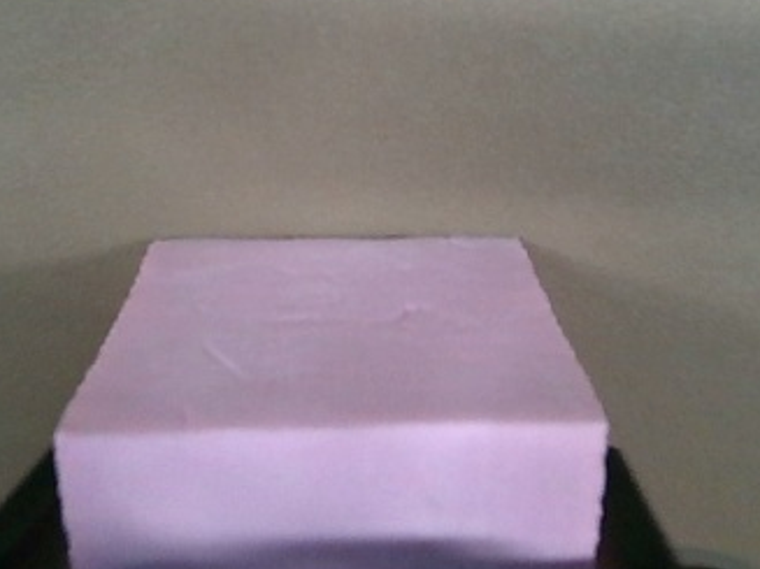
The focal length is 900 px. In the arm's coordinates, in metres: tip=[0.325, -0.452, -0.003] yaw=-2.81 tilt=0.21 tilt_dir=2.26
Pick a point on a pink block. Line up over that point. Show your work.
Pink block: at (333, 442)
Spot straight below the gripper: (338, 481)
Gap right in the picture ≈ 0.000 m
Gap up in the picture ≈ 0.044 m
Picture right, in the arm's axes = (cos(yaw), sin(yaw)) = (cos(-2.81), sin(-2.81)) = (-0.946, -0.326)
Picture up, in the arm's axes = (-sin(yaw), cos(yaw)) = (0.326, -0.946)
Move = gap right × picture right + gap up × picture up = 0.000 × (-0.946, -0.326) + 0.044 × (0.326, -0.946) = (0.014, -0.042) m
Target = tip + move = (0.325, -0.452) + (0.014, -0.042) = (0.339, -0.494) m
Length of the move = √(0.014² + (-0.042)²) = 0.044 m
Already lined up (within 0.02 m)? 0.044 ≥ 0.02, so no
